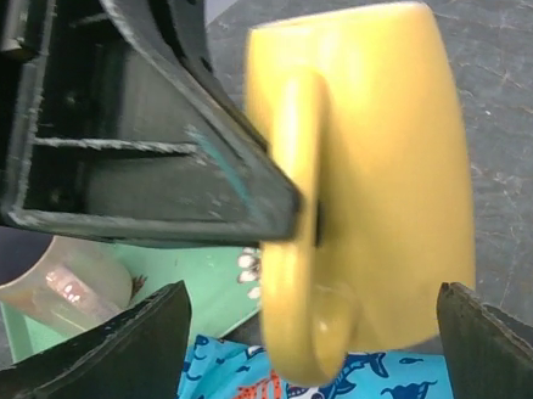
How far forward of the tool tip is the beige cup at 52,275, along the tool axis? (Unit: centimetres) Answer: about 14.8 cm
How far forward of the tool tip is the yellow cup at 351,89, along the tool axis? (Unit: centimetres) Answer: about 4.0 cm
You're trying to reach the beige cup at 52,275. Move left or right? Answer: left
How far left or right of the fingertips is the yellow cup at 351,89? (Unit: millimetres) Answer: right: 11 mm
